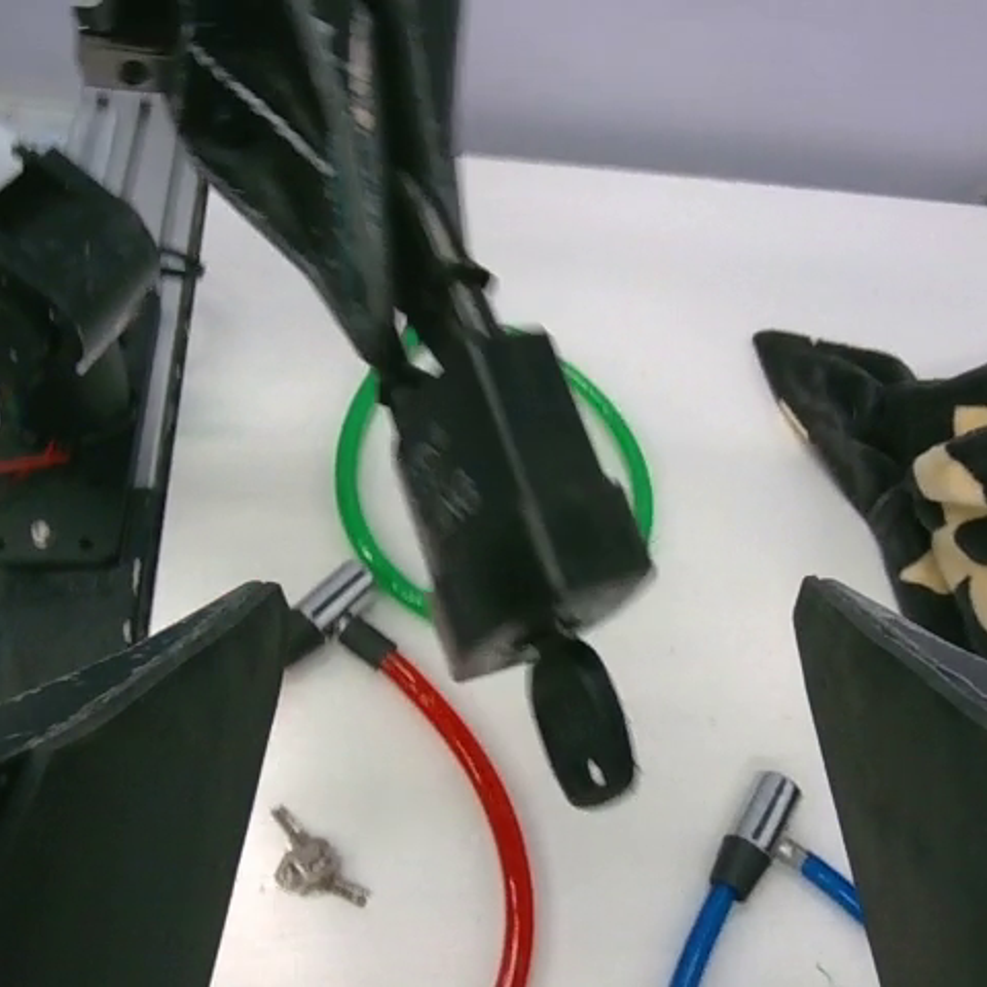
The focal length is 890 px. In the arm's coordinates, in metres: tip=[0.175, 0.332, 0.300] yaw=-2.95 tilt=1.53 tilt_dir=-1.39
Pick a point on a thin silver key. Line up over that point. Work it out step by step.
Thin silver key: at (309, 872)
Going straight down, the gripper lands at: (541, 596)
Offset right in the picture ~ -0.044 m
Offset up in the picture ~ 0.021 m (as if seen from straight overhead; perspective puts the point's pixel below the landing spot)
Picture right, in the arm's axes = (cos(yaw), sin(yaw)) = (cos(-2.95), sin(-2.95)) = (-0.982, -0.190)
Picture up, in the arm's axes = (-sin(yaw), cos(yaw)) = (0.190, -0.982)
Move = offset right * picture right + offset up * picture up = -0.044 * (-0.982, -0.190) + 0.021 * (0.190, -0.982) = (0.047, -0.012) m
Goal = tip + move = (0.175, 0.332) + (0.047, -0.012) = (0.222, 0.320) m
Distance to move = sqrt(0.047**2 + (-0.012)**2) = 0.049 m
Already lined up (within 0.02 m)? 0.049 >= 0.02, so no
